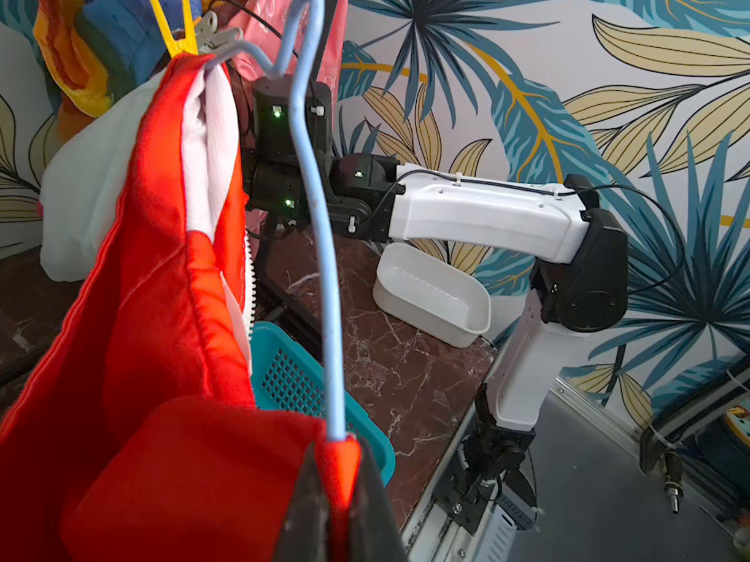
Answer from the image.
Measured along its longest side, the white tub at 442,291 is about 257 mm.
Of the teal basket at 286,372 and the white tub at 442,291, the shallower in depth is the teal basket.
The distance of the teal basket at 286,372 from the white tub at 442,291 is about 457 mm.
